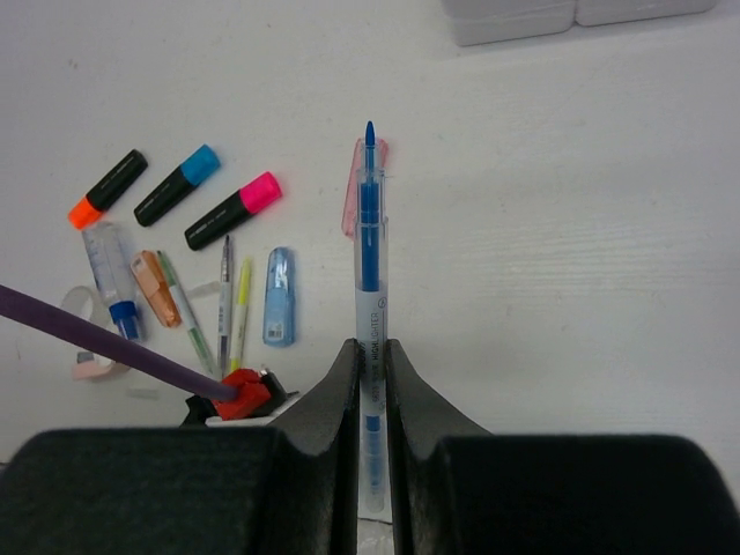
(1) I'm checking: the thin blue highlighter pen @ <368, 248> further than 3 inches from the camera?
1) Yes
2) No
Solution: 1)
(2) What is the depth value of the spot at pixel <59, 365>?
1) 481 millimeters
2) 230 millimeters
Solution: 1)
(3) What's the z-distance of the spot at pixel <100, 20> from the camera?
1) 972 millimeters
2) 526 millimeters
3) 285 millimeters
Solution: 2)
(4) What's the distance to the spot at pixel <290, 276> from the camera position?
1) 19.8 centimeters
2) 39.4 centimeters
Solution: 2)
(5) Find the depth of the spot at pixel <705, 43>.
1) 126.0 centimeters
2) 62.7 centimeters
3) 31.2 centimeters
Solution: 3)
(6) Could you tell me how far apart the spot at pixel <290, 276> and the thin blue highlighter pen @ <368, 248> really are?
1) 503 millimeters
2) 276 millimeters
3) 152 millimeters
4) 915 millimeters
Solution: 2)
